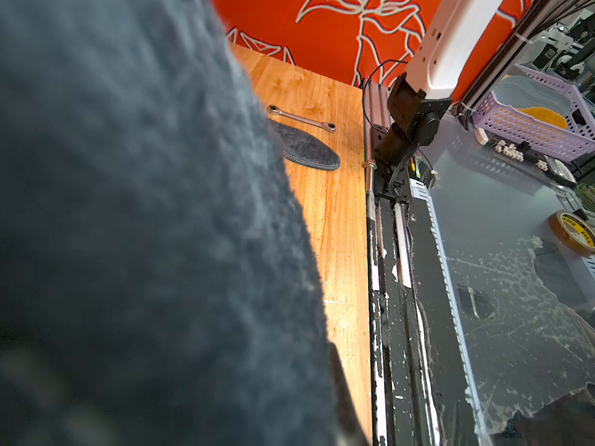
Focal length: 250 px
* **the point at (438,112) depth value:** 36.8 centimeters
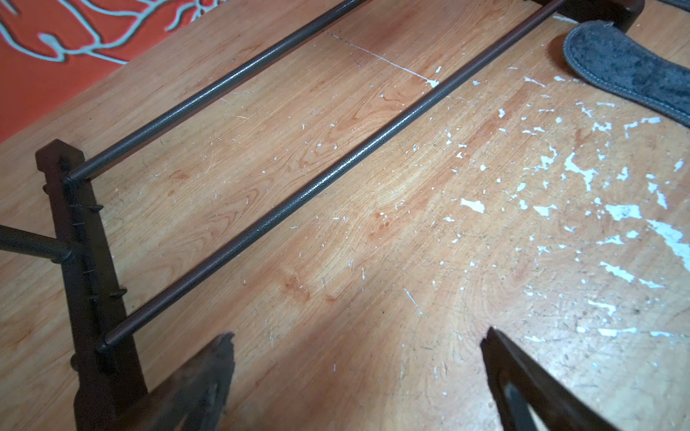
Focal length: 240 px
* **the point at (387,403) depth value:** 16.5 centimeters
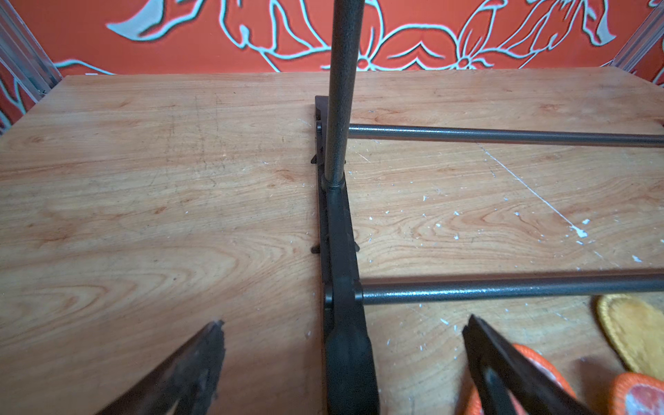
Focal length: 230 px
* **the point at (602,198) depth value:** 26.1 centimeters
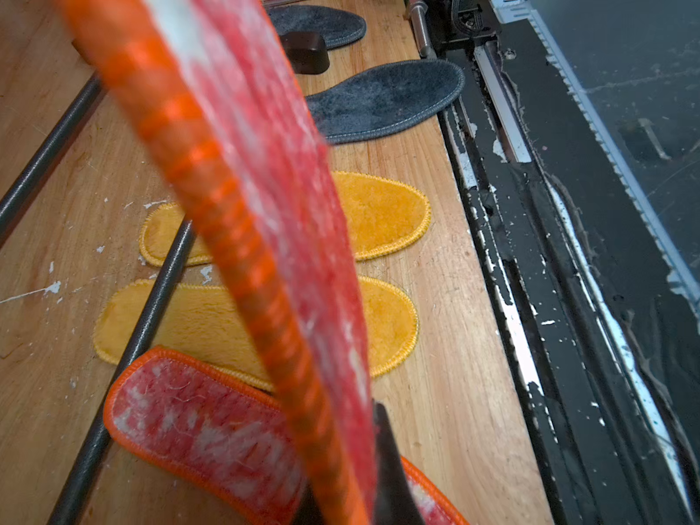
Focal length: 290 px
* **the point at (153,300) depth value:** 21.9 centimeters
